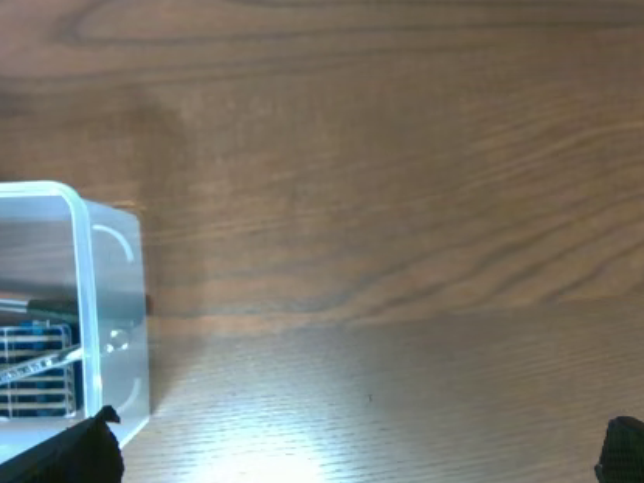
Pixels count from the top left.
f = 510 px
(1) Which direction and how far sideways to align the fingertips with the container at <16, 239>?
Solution: left 27cm
(2) How far is the container at <16, 239> from where the picture was taken?
Solution: approximately 39cm
